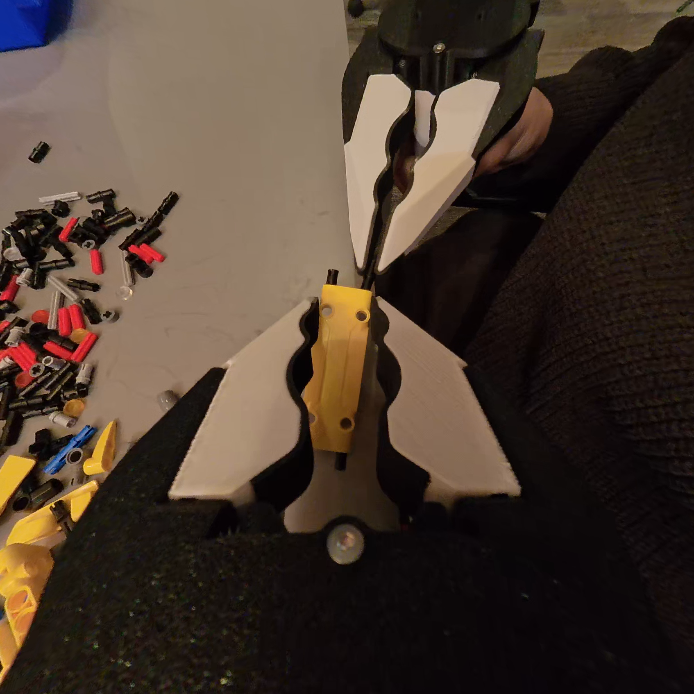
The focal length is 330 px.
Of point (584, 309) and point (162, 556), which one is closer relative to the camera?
point (162, 556)

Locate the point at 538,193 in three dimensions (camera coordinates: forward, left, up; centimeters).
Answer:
(28.1, -16.7, 13.6)

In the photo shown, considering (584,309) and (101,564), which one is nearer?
(101,564)

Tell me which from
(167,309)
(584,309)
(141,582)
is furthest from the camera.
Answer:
(167,309)

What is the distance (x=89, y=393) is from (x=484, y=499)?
0.188 meters

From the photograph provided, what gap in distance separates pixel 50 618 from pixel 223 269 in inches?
6.69

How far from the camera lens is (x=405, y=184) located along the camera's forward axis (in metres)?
0.191

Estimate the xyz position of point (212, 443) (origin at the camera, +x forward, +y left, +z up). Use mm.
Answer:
(73, 30, -21)

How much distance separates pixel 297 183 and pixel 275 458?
0.198 metres

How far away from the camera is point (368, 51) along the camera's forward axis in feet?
0.543

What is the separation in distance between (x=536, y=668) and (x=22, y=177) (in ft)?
1.099

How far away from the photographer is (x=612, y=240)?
0.150 meters

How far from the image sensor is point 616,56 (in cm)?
21.3

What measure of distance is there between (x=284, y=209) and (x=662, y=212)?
0.625 ft

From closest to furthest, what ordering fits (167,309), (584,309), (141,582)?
(141,582) → (584,309) → (167,309)

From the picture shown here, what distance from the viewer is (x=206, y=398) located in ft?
0.277

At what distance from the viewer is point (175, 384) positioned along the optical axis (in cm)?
17.0

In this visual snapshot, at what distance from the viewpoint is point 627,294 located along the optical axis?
0.458 feet

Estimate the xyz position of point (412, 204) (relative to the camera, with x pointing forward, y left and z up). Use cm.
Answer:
(14.4, -2.9, 6.4)

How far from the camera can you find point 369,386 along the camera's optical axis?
0.556ft

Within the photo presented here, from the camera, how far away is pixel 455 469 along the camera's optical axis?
69 millimetres
